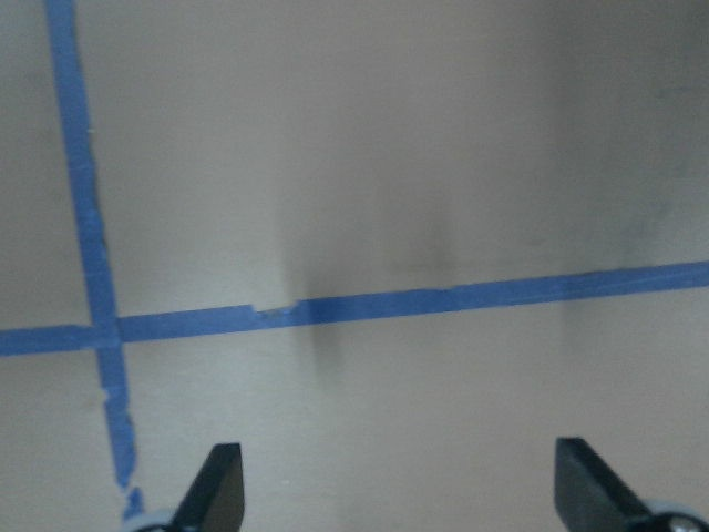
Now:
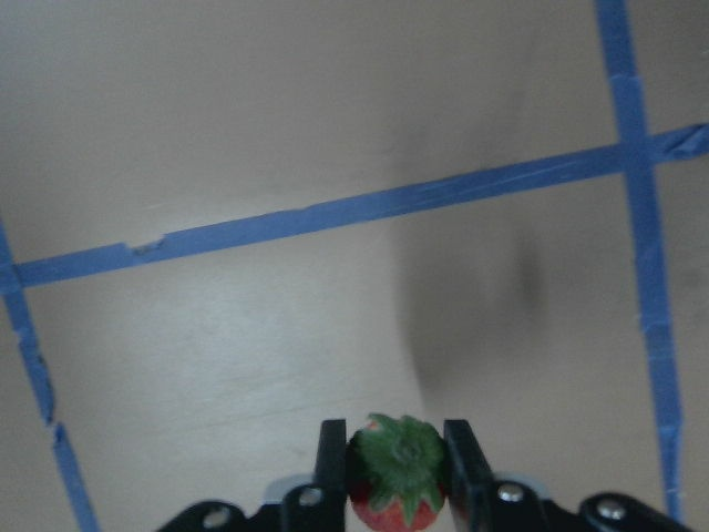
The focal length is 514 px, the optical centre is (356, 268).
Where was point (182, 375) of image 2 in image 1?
[292, 444]
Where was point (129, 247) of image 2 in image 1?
[256, 310]
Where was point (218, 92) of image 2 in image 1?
[380, 164]
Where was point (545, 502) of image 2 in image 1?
on the gripper
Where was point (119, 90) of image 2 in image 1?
[271, 146]
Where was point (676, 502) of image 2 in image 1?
out of view
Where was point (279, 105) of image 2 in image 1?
[440, 186]
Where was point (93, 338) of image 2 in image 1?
[198, 401]
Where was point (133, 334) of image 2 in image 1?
[245, 399]
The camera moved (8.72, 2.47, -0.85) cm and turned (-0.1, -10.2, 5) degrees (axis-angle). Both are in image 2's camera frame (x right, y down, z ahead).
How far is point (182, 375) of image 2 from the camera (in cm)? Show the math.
Match in image 1: (292, 444)
Lens distortion: small
Without the rotation = (292, 444) rotated by (0.1, 10.2, -5) degrees = (399, 443)
Disparity in x = 399 - 182 = 217 px
Pixels from centre = 399 - 356 = 43 px
Depth = (focal length * move right - pixels from centre * move ahead) / disparity = (514 * 8.72 - 43 * (-0.85)) / 217 = (4482.08 - (-36.55)) / 217 = 4518.63 / 217 = 20.8 cm
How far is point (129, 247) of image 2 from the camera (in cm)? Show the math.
Match in image 1: (256, 310)
Lens distortion: small
Without the rotation = (256, 310) rotated by (0.1, 10.2, -5) degrees = (353, 313)
Disparity in x = 353 - 129 = 224 px
Pixels from centre = 353 - 356 = -3 px
Depth = (focal length * move right - pixels from centre * move ahead) / disparity = (514 * 8.72 - (-3) * (-0.85)) / 224 = (4482.08 - 2.55) / 224 = 4479.53 / 224 = 20.0 cm
